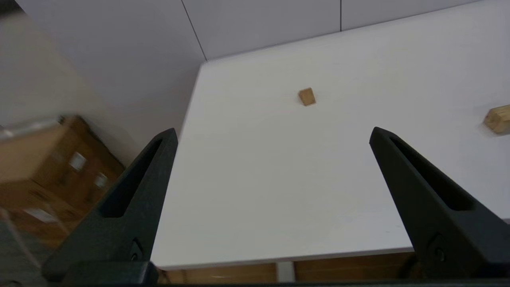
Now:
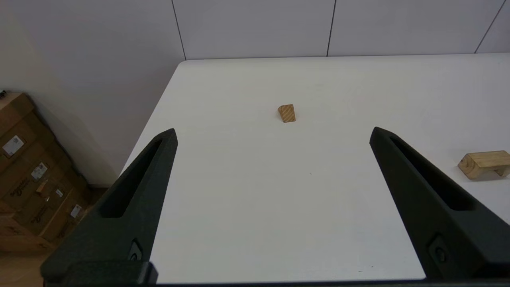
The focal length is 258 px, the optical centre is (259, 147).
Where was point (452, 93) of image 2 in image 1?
[478, 45]
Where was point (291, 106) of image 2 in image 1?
[309, 89]
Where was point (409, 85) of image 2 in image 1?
[429, 46]
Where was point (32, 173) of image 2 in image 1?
[96, 183]
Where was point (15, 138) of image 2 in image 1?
[78, 155]
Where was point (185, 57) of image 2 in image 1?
[205, 57]
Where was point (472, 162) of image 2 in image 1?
[497, 117]
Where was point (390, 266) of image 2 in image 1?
hidden
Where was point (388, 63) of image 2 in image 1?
[405, 26]
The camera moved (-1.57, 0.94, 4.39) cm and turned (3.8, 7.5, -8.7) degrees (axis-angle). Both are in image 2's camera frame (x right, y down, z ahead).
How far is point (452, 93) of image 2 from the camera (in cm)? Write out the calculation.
In image 1: (478, 45)
Lens distortion: small
Corrected for the turn = (478, 45) rotated by (-3.8, -7.5, 8.7) degrees = (432, 101)
Shift in x = 432 - 452 = -20 px
Pixels from centre = 432 - 259 = 173 px
Depth = (focal length * move right - pixels from centre * move ahead) / shift = (258 * (-1.57) - 173 * 4.39) / (-20) = (-405.06 - 759.47) / (-20) = -1164.53 / (-20) = 58.2 cm
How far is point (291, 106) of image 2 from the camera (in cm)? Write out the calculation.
In image 1: (309, 89)
Lens distortion: small
Corrected for the turn = (309, 89) rotated by (-3.8, -7.5, 8.7) degrees = (281, 113)
Shift in x = 281 - 291 = -10 px
Pixels from centre = 281 - 259 = 22 px
Depth = (focal length * move right - pixels from centre * move ahead) / shift = (258 * (-1.57) - 22 * 4.39) / (-10) = (-405.06 - 96.58) / (-10) = -501.64 / (-10) = 50.2 cm
